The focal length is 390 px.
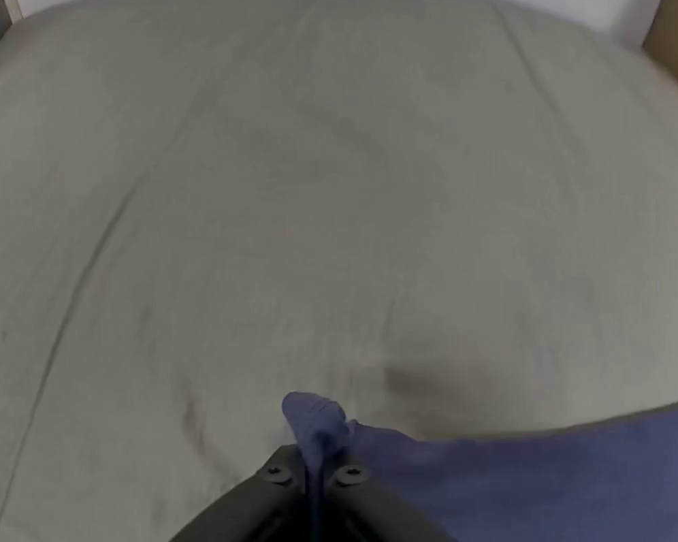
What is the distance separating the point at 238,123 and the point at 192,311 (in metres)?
0.154

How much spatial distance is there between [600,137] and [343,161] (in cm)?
27.5

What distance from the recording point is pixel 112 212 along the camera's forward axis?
0.668 ft

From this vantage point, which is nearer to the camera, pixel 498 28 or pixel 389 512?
pixel 389 512

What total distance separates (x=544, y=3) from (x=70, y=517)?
3.427 feet

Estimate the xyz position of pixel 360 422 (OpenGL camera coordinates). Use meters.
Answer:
(0.009, -0.062, -0.150)

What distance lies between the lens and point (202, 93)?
0.933 feet

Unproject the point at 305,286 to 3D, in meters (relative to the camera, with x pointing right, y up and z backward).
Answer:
(-0.016, -0.007, -0.185)

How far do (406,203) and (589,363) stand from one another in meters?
0.138

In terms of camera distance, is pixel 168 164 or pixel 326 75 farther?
pixel 326 75

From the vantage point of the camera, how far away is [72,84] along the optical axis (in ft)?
0.998

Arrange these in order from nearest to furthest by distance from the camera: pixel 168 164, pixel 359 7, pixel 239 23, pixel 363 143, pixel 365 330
pixel 365 330 → pixel 168 164 → pixel 363 143 → pixel 239 23 → pixel 359 7

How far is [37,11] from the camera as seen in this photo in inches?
22.08

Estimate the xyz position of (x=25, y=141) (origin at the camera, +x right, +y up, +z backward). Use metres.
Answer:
(-0.266, 0.114, -0.246)

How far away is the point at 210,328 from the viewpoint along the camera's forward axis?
0.549 ft

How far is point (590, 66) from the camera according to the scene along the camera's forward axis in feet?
1.475

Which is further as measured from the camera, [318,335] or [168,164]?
[168,164]

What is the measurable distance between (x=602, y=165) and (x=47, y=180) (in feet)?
1.457

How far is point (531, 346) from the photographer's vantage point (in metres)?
0.177

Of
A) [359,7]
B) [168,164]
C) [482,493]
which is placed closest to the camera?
[482,493]

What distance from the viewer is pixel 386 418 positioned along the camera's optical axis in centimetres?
15.2

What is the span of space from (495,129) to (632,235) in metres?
0.137

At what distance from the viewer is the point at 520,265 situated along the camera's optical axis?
8.10 inches
